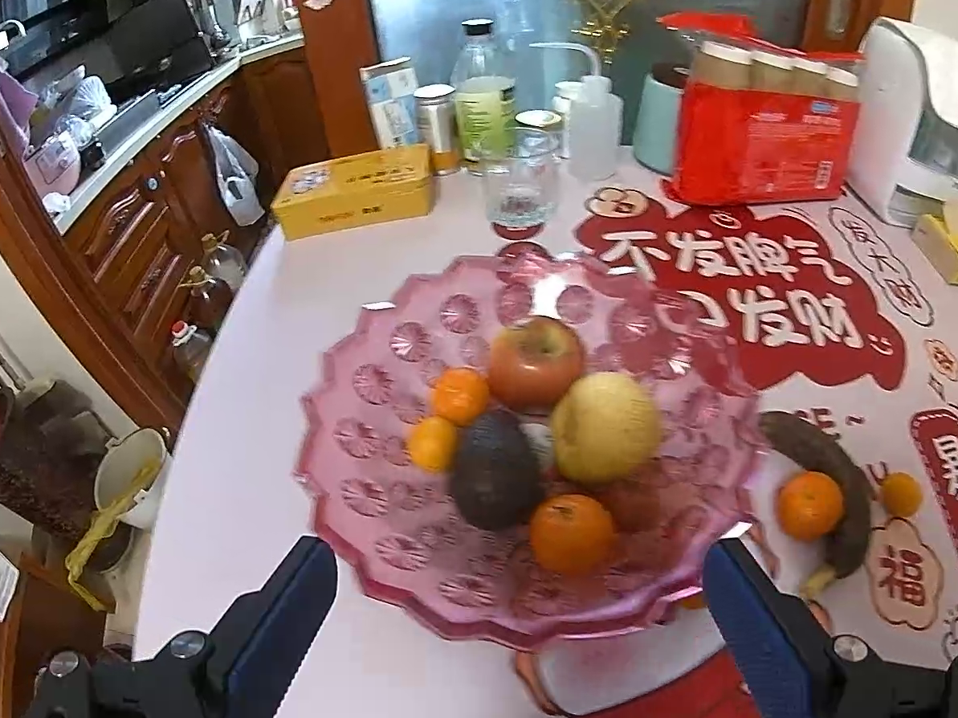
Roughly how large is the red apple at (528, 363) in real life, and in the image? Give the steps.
Actual span ~ 6.1 cm
Edges: (489, 363), (584, 363)
Span in pixels = 584 - 489 = 95 px
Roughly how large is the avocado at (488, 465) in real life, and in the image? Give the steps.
Actual span ~ 6.5 cm
Edges: (469, 425), (518, 525)
Span in pixels = sqrt((518 - 469)**2 + (525 - 425)**2) = 111 px
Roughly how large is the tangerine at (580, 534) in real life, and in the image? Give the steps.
Actual span ~ 4.4 cm
Edges: (530, 534), (614, 534)
Span in pixels = 614 - 530 = 84 px
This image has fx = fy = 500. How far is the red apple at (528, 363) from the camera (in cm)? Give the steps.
Depth = focal length * actual span / span in pixels = 500 * 6.1 / 95 = 32.1 cm
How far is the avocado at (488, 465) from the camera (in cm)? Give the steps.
Depth = focal length * actual span / span in pixels = 500 * 6.5 / 111 = 29.3 cm
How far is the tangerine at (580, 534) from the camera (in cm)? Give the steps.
Depth = focal length * actual span / span in pixels = 500 * 4.4 / 84 = 26.2 cm
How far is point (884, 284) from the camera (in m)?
0.439
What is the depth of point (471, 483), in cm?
26.9
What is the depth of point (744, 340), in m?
0.394
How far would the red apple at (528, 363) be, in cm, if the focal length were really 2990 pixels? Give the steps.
Depth = focal length * actual span / span in pixels = 2990 * 6.1 / 95 = 192.0 cm
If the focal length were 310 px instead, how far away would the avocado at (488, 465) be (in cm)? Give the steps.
Depth = focal length * actual span / span in pixels = 310 * 6.5 / 111 = 18.2 cm
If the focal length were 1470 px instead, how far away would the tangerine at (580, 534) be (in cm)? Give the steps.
Depth = focal length * actual span / span in pixels = 1470 * 4.4 / 84 = 77.0 cm
